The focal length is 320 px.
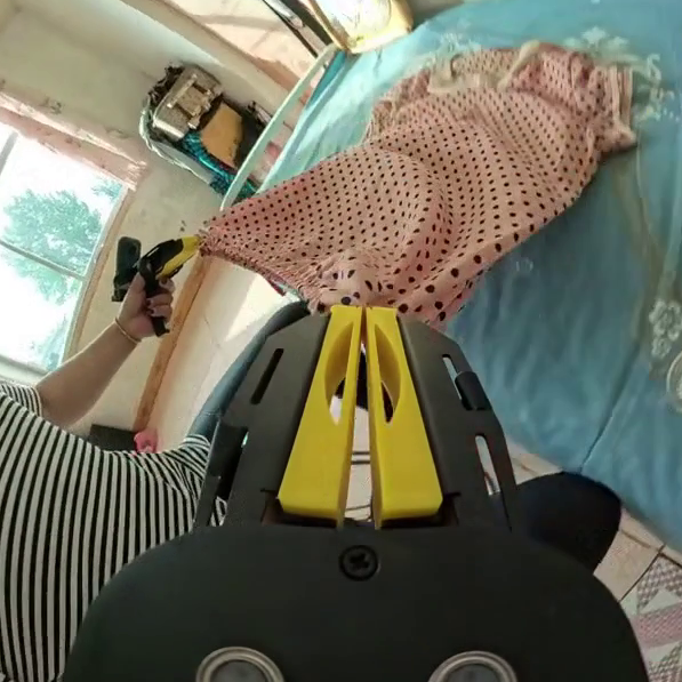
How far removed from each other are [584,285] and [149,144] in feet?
9.291

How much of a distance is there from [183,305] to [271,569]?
3.588 meters

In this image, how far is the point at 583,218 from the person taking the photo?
28.1 centimetres

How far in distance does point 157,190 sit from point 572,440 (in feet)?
11.041

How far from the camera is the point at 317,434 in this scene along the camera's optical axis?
7.5 cm

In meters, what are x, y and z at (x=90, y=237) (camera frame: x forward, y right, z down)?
(2.488, -2.486, -0.959)

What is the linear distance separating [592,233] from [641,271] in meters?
0.072

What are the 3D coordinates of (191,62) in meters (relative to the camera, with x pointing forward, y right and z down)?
(1.585, -1.114, -1.939)

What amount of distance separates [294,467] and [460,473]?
0.122 feet

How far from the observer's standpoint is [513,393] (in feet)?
0.988

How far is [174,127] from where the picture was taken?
176.1cm

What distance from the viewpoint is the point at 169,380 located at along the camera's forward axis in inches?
121.18

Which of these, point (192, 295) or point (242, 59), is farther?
point (192, 295)

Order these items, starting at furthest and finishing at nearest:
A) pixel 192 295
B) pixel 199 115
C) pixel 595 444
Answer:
pixel 192 295
pixel 199 115
pixel 595 444

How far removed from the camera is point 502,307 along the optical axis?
1.093 feet

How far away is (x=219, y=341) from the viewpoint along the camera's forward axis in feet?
7.840

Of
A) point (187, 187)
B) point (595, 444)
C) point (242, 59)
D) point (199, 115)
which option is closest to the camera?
point (595, 444)

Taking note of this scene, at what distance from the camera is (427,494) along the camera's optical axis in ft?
0.205

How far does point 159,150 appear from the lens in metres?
1.991

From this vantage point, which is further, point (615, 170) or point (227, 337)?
point (227, 337)

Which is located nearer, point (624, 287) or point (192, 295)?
point (624, 287)

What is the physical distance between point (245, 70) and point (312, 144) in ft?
4.854

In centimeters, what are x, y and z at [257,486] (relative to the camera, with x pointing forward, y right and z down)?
(6.4, -1.8, 3.1)
